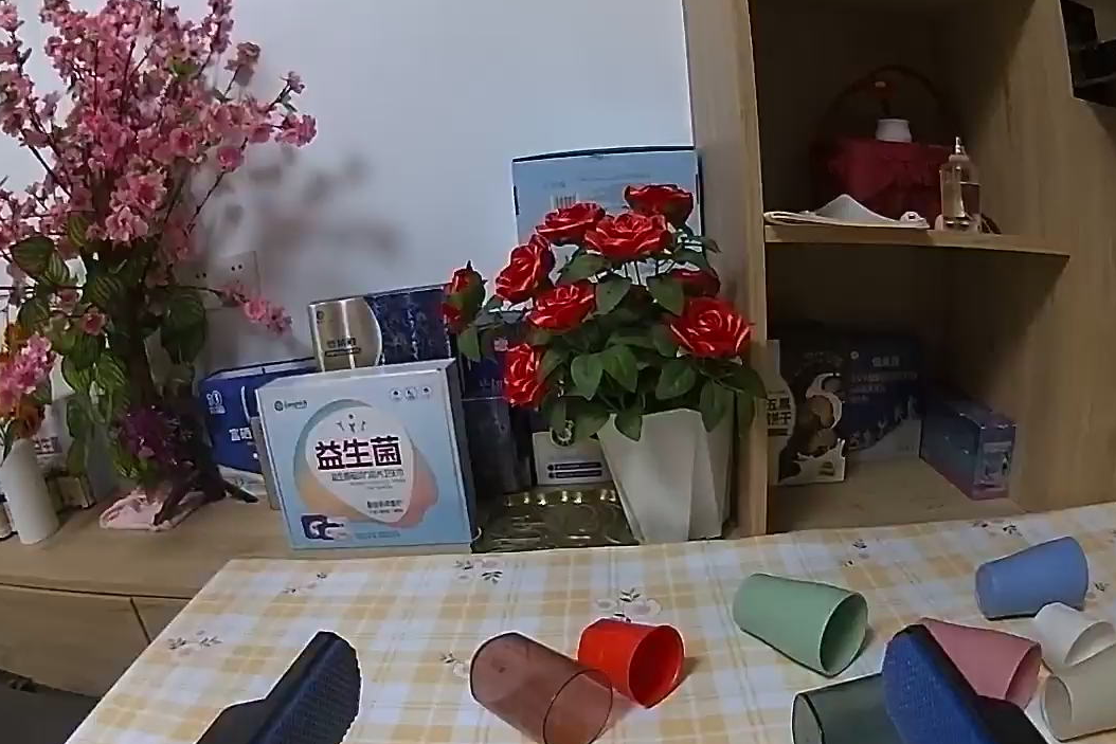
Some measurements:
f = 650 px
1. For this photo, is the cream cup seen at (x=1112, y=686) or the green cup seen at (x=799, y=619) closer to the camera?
It's the cream cup.
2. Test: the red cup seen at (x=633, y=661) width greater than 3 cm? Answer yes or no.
yes
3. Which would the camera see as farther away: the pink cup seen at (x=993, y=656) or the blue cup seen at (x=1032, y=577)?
The blue cup sits farther back.
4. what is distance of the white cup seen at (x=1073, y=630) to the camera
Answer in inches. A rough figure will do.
Roughly 17 in from the viewpoint.
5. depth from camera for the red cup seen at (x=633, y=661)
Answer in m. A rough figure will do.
It's 0.47 m away.
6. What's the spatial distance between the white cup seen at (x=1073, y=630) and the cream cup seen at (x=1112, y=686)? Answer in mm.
About 73 mm apart.
